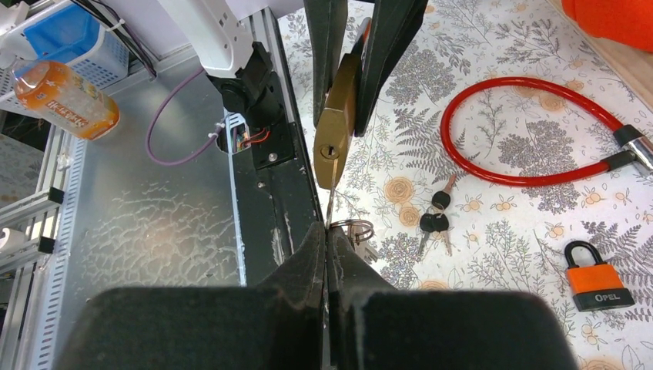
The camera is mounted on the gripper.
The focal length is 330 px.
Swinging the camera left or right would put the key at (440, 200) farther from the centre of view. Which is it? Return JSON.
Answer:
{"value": "left"}
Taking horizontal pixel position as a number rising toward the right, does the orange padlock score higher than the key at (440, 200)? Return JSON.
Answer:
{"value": "yes"}
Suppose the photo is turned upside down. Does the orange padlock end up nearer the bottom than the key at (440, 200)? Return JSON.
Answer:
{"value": "no"}
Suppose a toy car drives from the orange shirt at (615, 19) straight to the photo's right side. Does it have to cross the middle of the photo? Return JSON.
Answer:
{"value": "no"}
